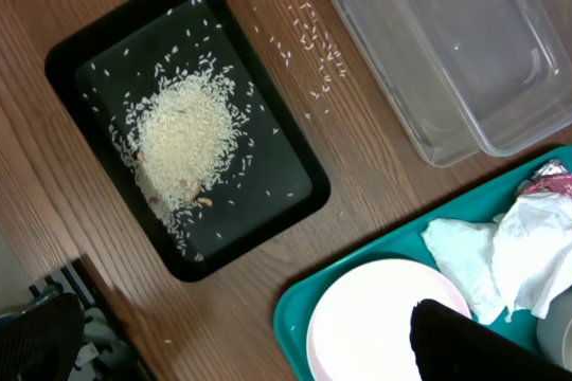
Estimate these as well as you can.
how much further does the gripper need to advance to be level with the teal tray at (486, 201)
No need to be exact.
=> Around 28 centimetres forward.
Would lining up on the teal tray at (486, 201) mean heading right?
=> yes
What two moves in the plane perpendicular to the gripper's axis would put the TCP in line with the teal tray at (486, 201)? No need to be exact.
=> The gripper should go 27 centimetres right and 11 centimetres down.
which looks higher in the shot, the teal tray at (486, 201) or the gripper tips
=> The teal tray at (486, 201) is higher in the shot.
